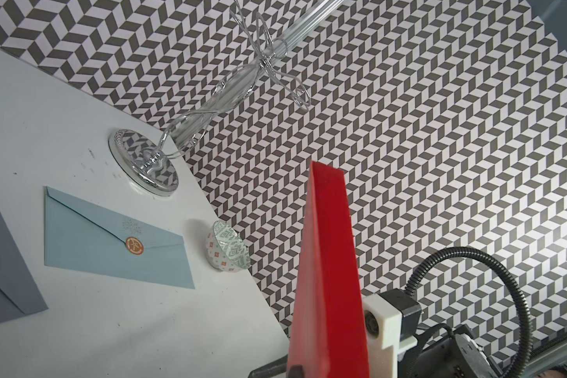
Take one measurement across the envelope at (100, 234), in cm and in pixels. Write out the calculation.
True span ~ 22.0 cm
Opposite edges: (45, 225), (185, 249)
Apparent span = sqrt((185 - 45)**2 + (249 - 225)**2) = 142 px
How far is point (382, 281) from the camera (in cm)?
70.7
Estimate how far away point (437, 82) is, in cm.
68.3
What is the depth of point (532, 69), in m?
0.640
